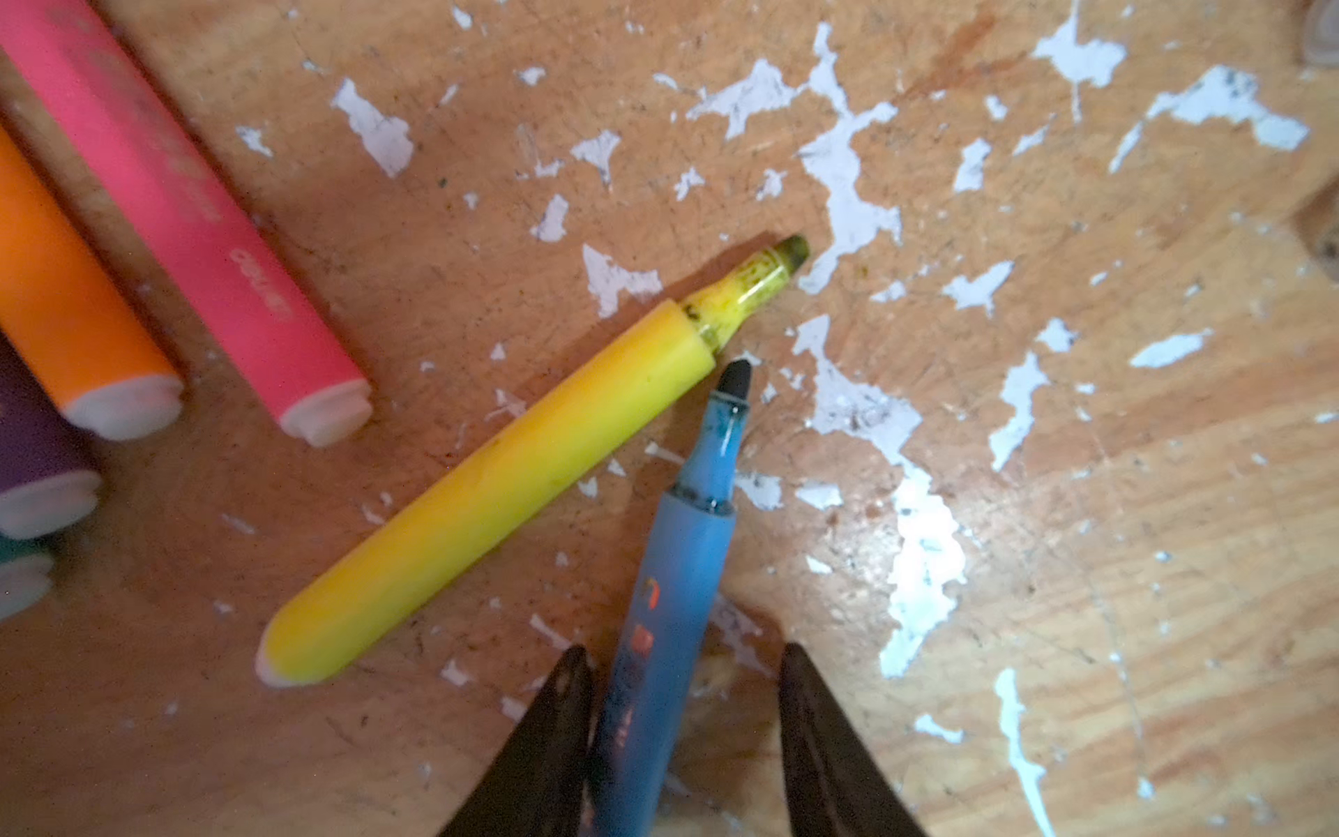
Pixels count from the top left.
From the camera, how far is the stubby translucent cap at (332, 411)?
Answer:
~86 mm
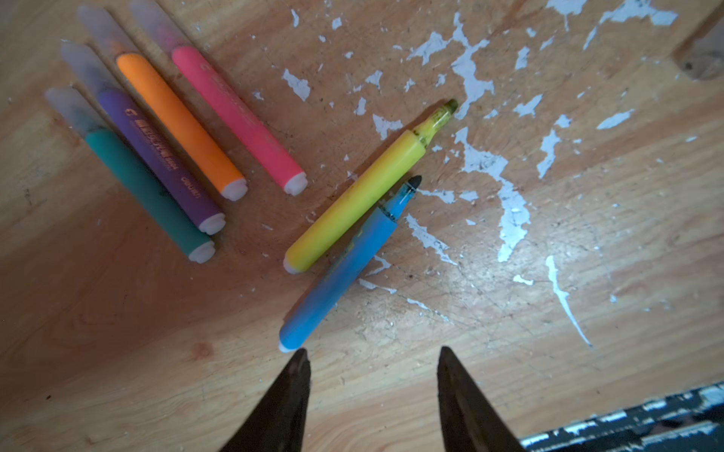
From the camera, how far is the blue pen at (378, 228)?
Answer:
~135 mm
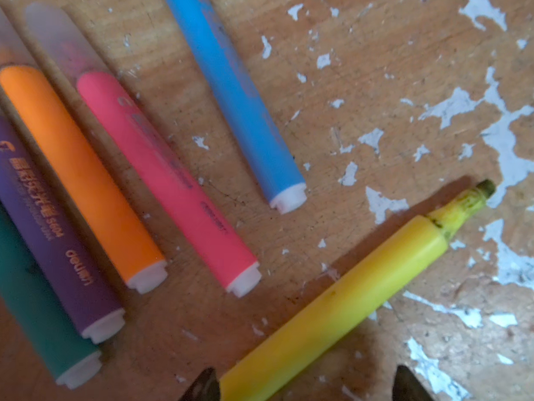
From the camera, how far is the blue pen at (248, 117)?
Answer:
~104 mm
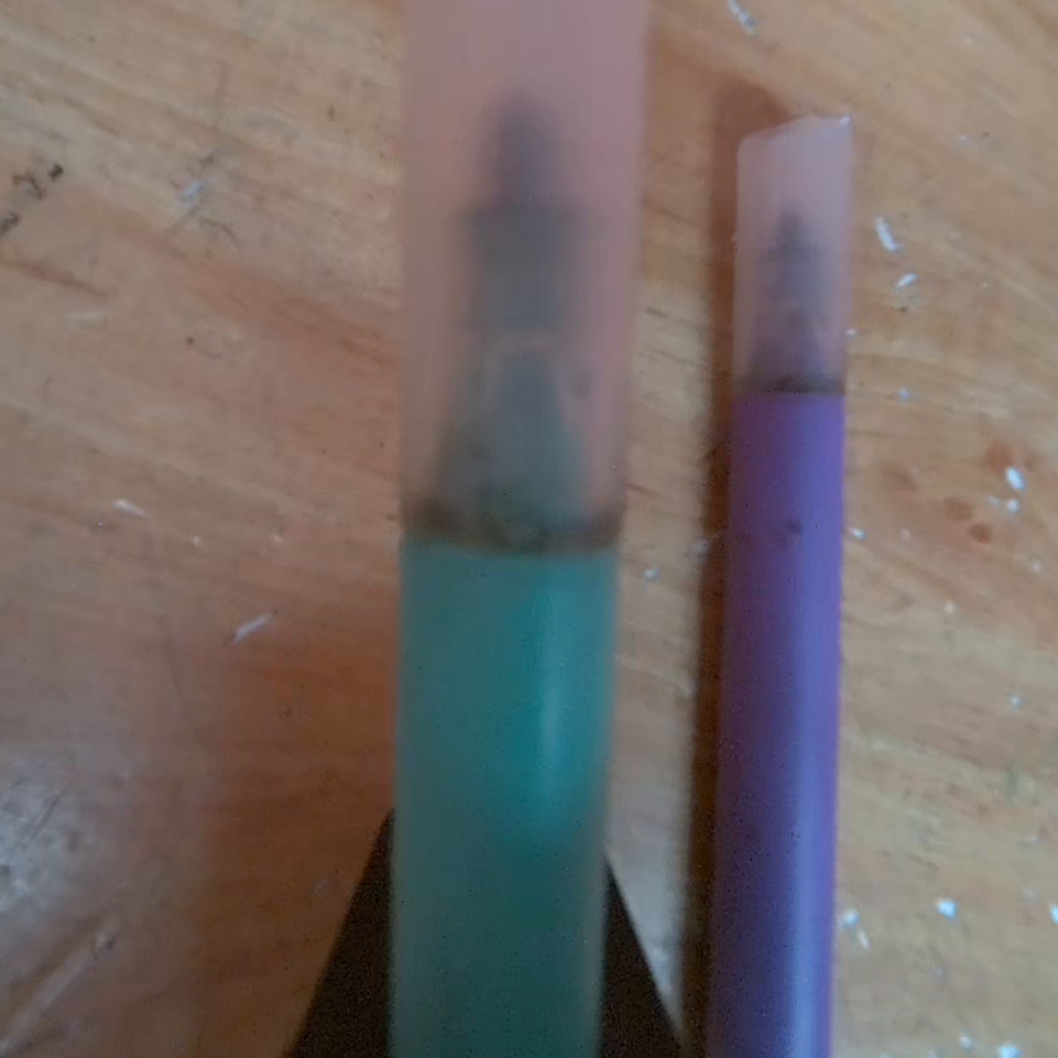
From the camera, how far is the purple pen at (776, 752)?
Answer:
~96 mm
